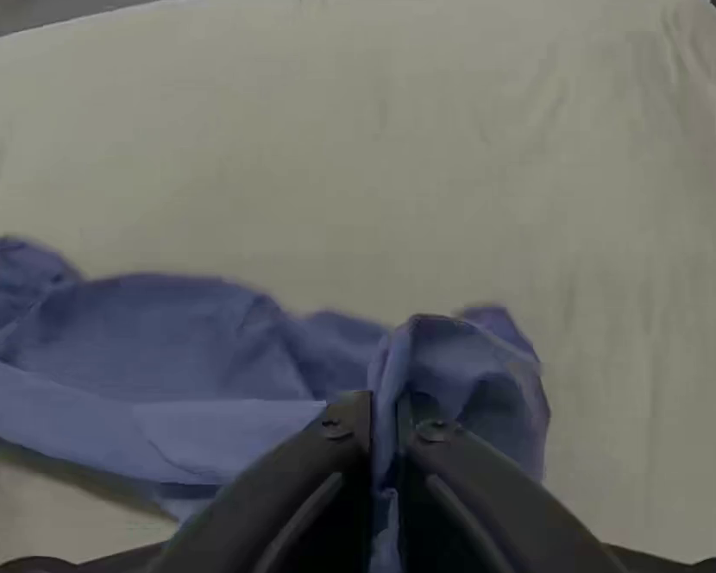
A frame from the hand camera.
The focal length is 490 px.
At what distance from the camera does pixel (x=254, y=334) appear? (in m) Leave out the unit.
0.388

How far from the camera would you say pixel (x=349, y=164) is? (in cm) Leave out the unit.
50.9

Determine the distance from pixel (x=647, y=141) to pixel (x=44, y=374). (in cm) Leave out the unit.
66.1

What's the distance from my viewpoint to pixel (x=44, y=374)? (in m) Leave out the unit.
0.386

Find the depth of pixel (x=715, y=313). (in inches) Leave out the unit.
14.0

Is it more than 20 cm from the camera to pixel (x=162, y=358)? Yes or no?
yes

